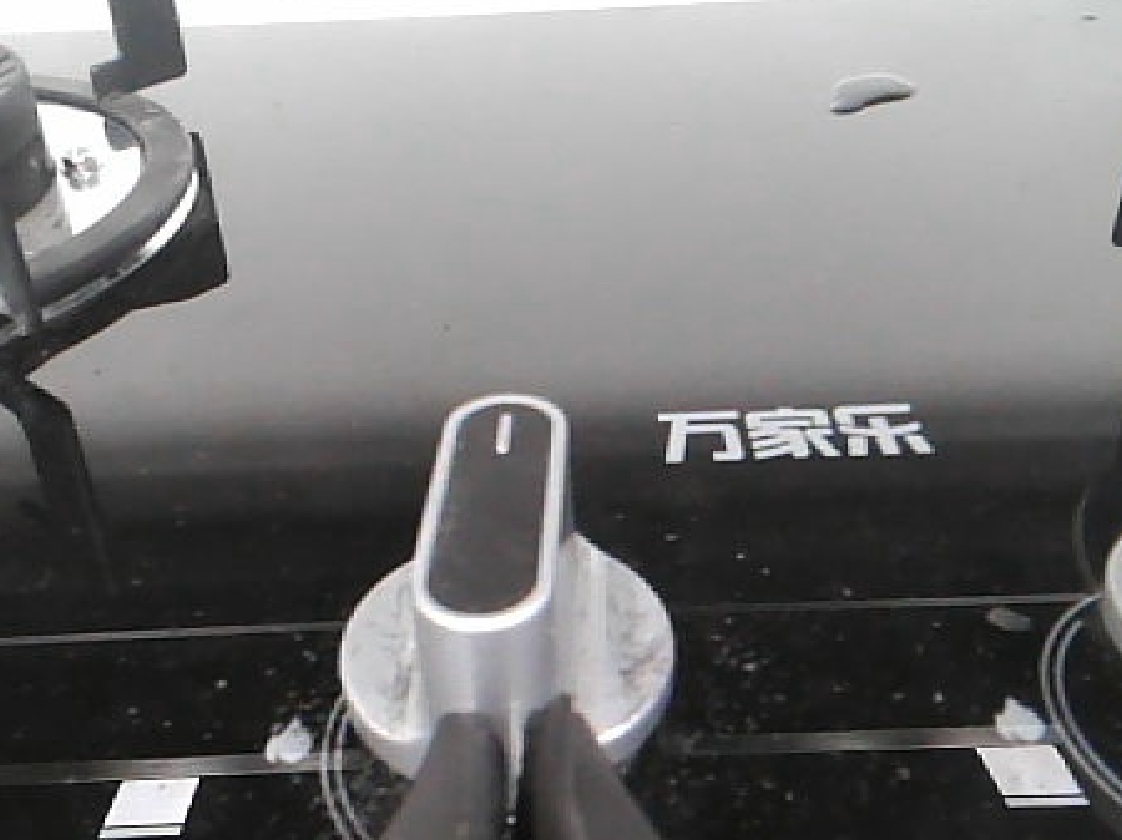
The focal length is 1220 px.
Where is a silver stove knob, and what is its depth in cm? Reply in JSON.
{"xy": [507, 614], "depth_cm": 12.6}
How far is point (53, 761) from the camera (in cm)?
17.3
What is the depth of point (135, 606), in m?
0.20
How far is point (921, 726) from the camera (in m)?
0.17
